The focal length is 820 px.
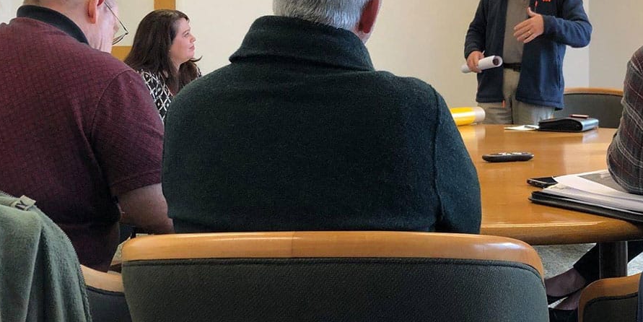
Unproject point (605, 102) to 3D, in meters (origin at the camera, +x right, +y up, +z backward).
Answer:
(1.31, 0.27, -3.74)

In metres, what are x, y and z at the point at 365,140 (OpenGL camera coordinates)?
(0.06, 0.03, -1.07)

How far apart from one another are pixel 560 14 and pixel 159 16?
6.98 feet

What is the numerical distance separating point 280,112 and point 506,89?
136 inches

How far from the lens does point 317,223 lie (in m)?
1.09

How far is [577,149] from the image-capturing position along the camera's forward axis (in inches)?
91.7

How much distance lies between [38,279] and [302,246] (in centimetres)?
42

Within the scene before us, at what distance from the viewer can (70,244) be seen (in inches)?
44.6

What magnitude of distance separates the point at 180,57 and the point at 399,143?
2410 mm

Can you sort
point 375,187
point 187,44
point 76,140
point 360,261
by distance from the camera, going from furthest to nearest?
1. point 187,44
2. point 76,140
3. point 375,187
4. point 360,261

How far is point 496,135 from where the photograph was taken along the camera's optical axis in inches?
111

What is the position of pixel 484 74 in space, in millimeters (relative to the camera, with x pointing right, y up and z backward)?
(886, 468, -4430)

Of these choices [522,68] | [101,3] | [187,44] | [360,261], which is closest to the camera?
[360,261]

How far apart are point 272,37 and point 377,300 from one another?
476 mm

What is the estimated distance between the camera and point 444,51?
6.43m

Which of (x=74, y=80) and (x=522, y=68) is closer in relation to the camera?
(x=74, y=80)

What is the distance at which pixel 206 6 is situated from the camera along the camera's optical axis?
6.44 meters

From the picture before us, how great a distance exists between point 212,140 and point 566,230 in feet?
2.10

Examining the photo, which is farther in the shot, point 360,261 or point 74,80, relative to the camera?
point 74,80

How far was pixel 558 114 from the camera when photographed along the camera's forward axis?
4.00 meters

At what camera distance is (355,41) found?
46.5 inches

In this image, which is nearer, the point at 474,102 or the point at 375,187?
the point at 375,187

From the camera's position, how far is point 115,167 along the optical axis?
1.66m
